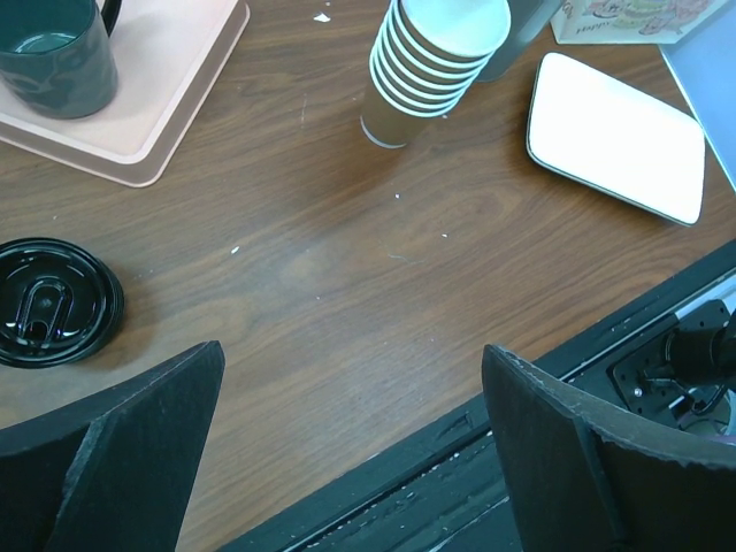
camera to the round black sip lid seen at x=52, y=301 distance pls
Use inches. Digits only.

12.5

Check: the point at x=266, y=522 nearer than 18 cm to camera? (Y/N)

N.

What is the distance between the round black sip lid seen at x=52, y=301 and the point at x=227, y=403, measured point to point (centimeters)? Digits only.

15.5

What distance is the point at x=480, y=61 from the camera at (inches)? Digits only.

13.2

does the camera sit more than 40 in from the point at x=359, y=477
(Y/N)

N.

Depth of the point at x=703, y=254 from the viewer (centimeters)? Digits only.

57.7

